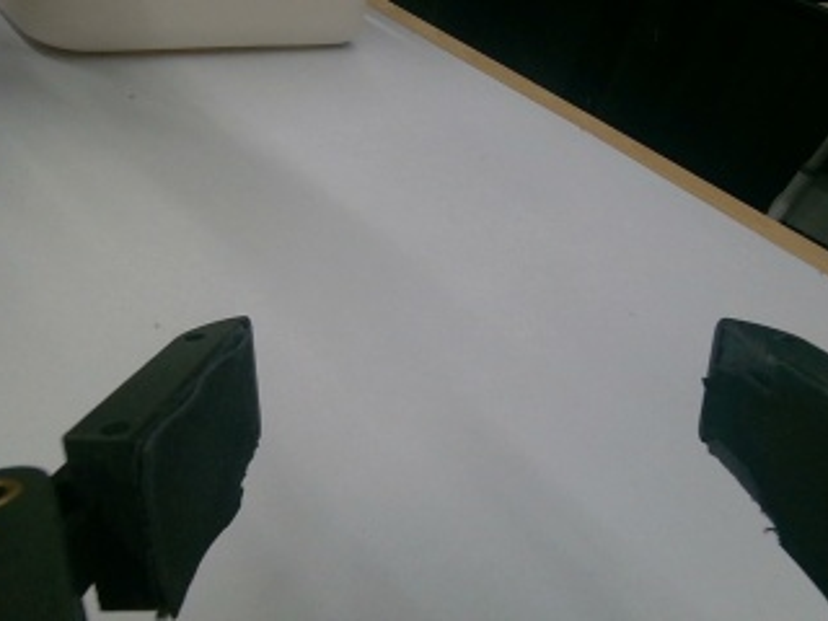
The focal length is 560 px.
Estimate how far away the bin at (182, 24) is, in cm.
37.1
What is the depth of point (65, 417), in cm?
16.7
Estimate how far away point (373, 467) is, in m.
0.179
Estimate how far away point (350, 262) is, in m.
0.253
